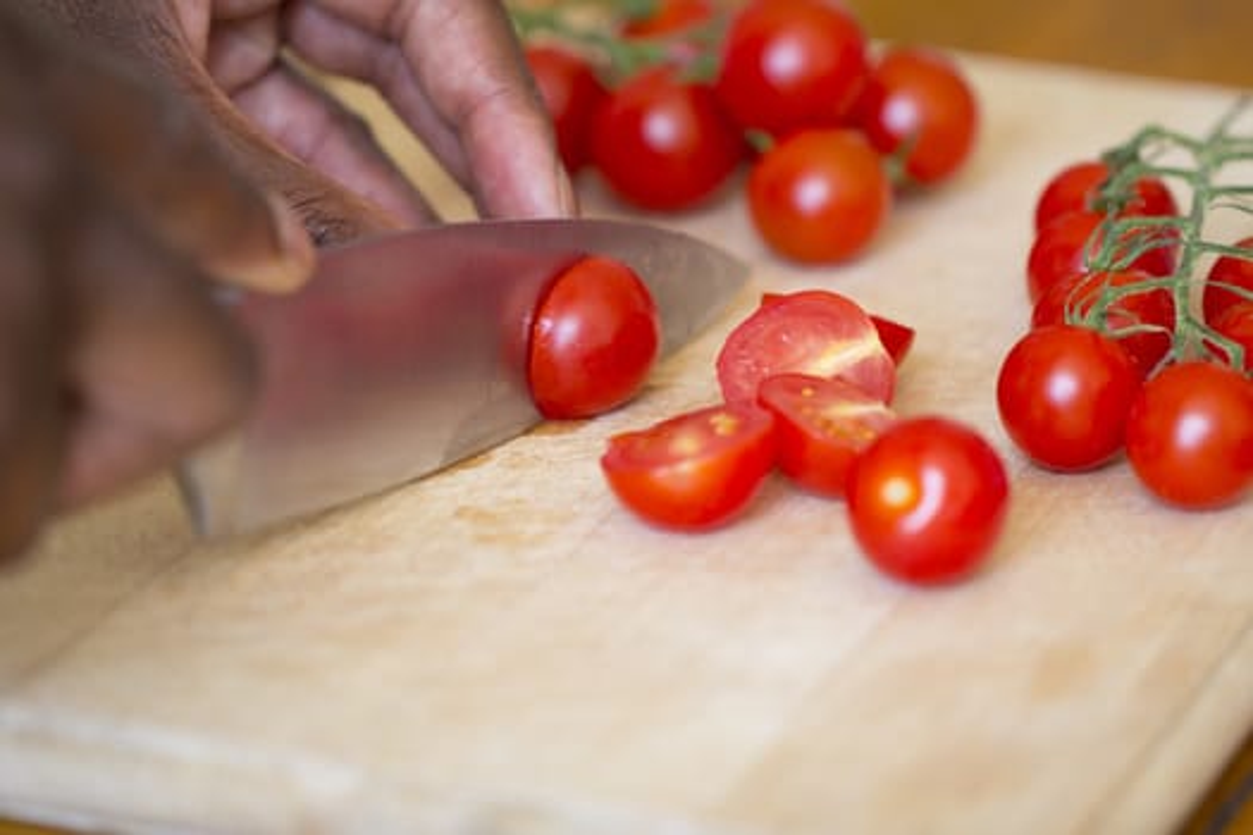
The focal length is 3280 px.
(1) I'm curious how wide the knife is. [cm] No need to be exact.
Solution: Something like 4 centimetres.
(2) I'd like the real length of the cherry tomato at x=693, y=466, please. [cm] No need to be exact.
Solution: I make the cherry tomato at x=693, y=466 about 3 centimetres.
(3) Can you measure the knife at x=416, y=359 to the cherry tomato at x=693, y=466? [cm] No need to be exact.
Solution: 5 centimetres
